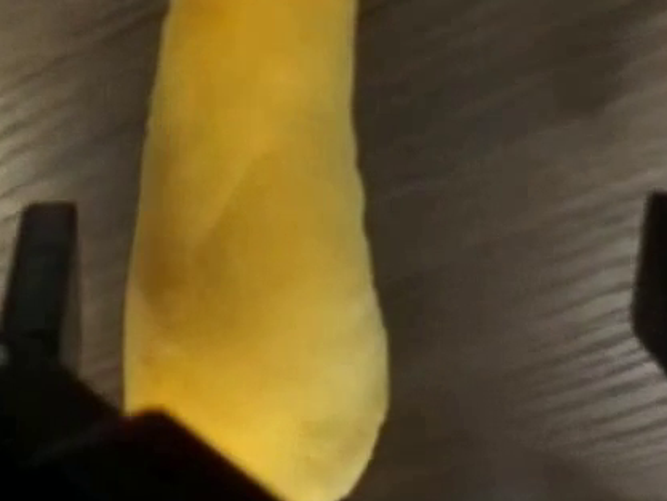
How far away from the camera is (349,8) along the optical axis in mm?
163

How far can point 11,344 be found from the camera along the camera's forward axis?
11.7 centimetres

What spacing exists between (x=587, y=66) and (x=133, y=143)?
0.072 metres

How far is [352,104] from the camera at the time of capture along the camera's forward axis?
7.30 inches

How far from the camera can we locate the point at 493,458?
0.779 feet

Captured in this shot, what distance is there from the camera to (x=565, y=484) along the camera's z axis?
241mm

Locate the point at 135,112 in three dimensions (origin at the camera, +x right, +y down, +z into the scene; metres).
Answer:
(-0.032, -0.022, 0.187)

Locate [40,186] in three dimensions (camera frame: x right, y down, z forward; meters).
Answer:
(-0.050, -0.011, 0.198)

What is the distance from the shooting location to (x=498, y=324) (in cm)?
21.5

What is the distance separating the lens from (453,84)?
0.600 ft

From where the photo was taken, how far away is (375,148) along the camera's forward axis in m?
0.191

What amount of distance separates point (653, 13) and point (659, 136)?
22 millimetres

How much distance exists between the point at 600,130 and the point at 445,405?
6.5 centimetres

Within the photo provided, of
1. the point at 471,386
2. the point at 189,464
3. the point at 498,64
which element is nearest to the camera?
the point at 189,464

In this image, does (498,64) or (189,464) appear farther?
(498,64)

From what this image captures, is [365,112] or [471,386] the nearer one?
[365,112]

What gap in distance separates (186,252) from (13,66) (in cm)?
4.9

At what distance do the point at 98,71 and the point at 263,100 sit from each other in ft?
0.132

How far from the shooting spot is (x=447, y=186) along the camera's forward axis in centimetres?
19.6

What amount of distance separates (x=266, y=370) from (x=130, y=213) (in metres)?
0.053

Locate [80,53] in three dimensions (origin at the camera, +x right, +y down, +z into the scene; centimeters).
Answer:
(-4.0, -3.1, 18.0)

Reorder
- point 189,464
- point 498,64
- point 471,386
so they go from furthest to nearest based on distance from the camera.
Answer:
point 471,386, point 498,64, point 189,464
